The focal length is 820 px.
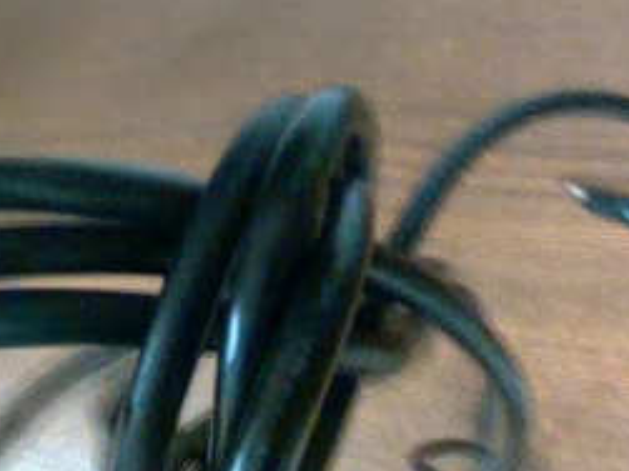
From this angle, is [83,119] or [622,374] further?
[83,119]

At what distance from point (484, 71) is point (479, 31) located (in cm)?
2.5

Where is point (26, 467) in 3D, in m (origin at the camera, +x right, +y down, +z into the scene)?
(-0.182, 0.146, 0.494)

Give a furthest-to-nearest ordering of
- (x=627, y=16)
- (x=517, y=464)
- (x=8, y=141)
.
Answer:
(x=8, y=141) → (x=627, y=16) → (x=517, y=464)

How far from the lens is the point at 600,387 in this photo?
1.158ft

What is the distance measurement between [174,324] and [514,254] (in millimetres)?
328

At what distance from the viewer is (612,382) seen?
35.2cm

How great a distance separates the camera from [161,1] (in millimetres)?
572

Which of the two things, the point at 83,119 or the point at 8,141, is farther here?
the point at 8,141

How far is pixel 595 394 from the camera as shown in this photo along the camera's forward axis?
35.3 cm

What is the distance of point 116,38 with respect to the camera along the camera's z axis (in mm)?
584

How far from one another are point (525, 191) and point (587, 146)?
34mm

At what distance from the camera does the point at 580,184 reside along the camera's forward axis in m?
0.385

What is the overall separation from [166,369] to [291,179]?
0.89 inches

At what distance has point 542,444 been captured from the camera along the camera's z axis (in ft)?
1.167

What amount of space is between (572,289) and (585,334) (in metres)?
0.021

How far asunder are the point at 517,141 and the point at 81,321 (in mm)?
352

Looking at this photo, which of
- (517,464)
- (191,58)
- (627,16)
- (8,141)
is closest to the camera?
(517,464)

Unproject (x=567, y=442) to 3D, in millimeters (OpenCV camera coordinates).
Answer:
(105, 87, 352)

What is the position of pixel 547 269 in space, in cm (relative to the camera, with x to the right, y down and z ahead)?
(10.4, 1.5, 38.0)

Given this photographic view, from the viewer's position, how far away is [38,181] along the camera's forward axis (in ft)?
0.262

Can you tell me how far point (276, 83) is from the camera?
49.4cm

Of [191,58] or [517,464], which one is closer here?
[517,464]
